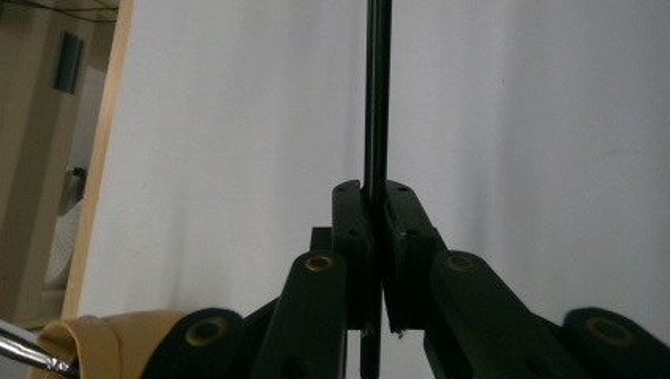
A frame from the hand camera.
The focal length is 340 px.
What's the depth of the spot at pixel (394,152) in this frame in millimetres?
Approximately 180 mm
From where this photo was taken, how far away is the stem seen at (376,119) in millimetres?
Approximately 85 mm
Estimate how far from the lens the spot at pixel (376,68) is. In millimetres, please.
Approximately 84 mm
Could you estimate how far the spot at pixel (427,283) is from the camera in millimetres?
Approximately 77 mm
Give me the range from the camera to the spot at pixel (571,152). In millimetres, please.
Approximately 136 mm
